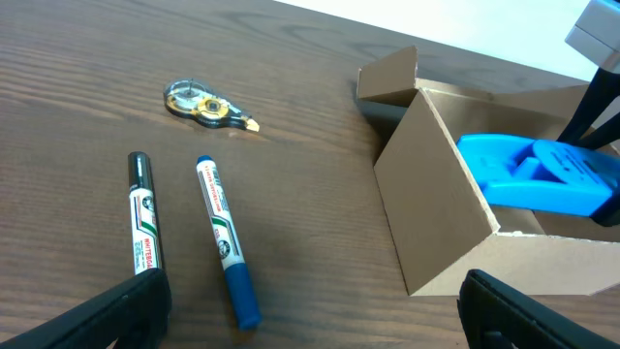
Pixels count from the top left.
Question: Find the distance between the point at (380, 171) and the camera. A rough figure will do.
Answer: The point at (380, 171) sits about 31 centimetres away.

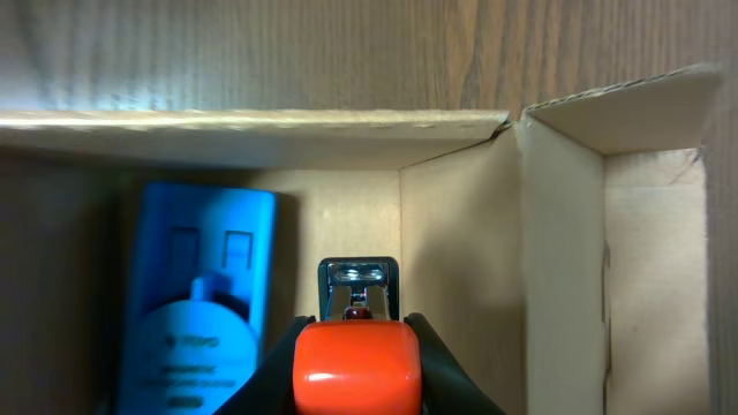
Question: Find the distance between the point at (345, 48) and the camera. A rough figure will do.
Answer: The point at (345, 48) sits about 18 centimetres away.

